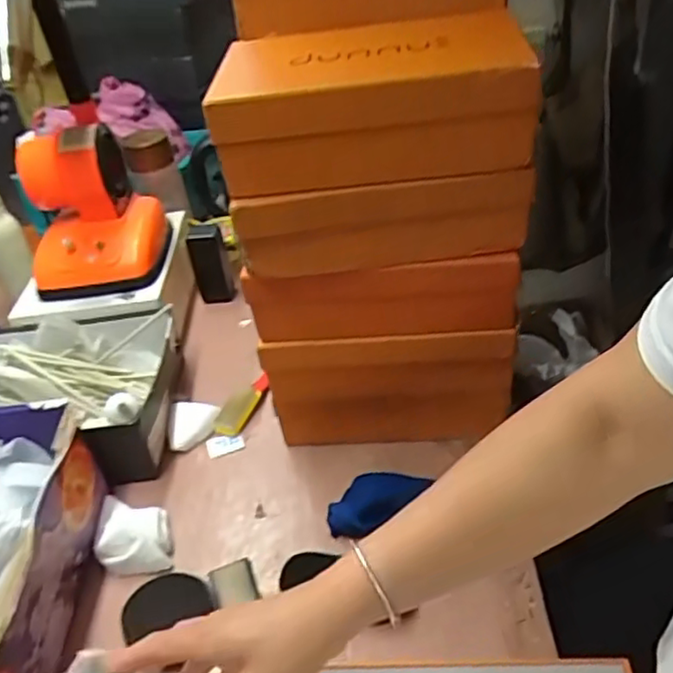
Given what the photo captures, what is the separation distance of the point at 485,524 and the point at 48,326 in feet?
2.479

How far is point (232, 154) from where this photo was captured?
0.603m

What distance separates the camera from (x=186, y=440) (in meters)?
0.876

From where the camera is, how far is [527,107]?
1.914ft

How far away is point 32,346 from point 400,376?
53.8 cm

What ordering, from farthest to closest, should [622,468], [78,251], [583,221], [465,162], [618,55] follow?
[583,221]
[618,55]
[78,251]
[465,162]
[622,468]

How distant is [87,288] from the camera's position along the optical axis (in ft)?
3.221

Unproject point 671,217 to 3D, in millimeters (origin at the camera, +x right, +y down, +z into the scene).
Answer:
(648, -230, 1269)

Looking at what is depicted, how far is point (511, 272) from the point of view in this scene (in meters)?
0.674

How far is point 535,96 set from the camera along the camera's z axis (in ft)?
1.911

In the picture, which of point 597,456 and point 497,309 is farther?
point 497,309

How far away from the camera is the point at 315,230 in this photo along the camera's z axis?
656 mm

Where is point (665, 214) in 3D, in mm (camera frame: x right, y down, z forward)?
(635, -234, 1268)

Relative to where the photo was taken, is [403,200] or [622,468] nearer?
[622,468]

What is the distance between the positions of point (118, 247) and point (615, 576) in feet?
2.638

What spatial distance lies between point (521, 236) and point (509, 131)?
107 millimetres

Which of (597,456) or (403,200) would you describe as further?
(403,200)

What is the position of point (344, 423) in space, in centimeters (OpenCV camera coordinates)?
(1.0, 10.5, 79.7)

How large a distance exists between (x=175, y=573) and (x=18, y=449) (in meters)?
0.229

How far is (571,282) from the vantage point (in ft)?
4.994

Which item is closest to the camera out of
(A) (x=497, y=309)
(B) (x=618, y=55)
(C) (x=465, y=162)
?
(C) (x=465, y=162)

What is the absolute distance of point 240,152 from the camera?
0.603 metres

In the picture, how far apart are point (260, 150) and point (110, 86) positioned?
76.3 centimetres
